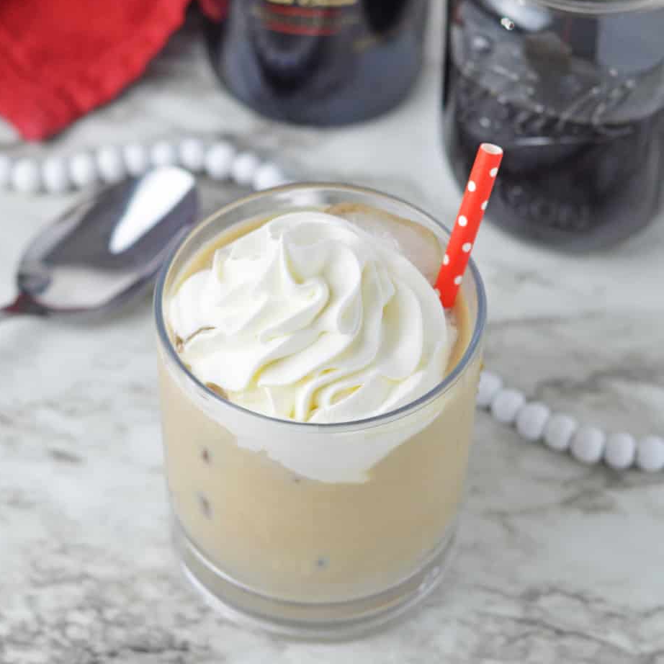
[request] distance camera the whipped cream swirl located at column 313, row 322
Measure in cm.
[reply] ~44.0 cm
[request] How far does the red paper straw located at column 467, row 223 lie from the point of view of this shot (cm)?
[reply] ~43.8 cm
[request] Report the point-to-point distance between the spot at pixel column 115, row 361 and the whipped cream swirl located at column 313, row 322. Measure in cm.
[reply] ~14.1 cm
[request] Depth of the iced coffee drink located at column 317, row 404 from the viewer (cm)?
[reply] ~43.3 cm
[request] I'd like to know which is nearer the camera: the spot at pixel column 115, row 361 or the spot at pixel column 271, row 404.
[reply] the spot at pixel column 271, row 404
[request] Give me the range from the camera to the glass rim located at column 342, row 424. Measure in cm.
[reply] ~41.7 cm
